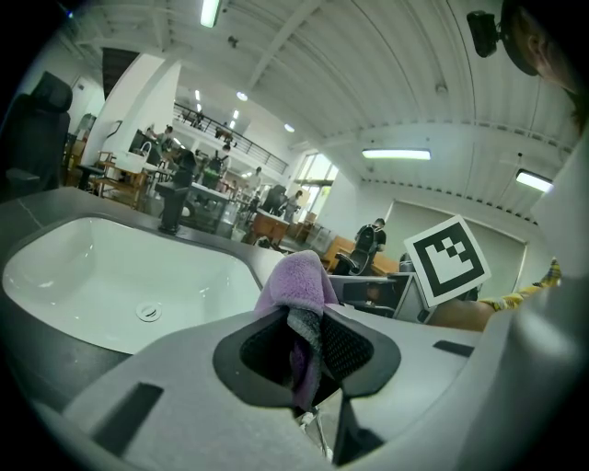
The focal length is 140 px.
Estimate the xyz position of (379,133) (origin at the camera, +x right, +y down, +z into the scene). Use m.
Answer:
(1.383, -1.758, 1.878)

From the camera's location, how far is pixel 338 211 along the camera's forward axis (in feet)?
14.373

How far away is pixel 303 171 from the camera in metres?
5.653

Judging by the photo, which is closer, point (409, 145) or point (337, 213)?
point (409, 145)

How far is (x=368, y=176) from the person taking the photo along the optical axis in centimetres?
370.8

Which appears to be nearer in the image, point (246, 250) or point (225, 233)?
point (246, 250)

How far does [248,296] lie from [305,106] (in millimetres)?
3149

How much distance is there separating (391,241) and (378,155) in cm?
223.6

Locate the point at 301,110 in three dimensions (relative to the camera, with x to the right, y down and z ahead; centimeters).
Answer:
(4.8, -250.6, 223.1)

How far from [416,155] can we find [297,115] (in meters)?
2.356

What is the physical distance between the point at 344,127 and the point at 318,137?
0.721 metres

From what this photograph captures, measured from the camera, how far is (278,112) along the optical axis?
2.194 m

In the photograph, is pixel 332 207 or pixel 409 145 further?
pixel 332 207

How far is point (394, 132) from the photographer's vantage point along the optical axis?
1.705 metres

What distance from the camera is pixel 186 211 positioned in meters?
1.452

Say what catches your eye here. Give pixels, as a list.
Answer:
- purple cloth (299, 288)

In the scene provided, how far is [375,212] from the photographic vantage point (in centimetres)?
368.0

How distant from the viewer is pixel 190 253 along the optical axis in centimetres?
28.0
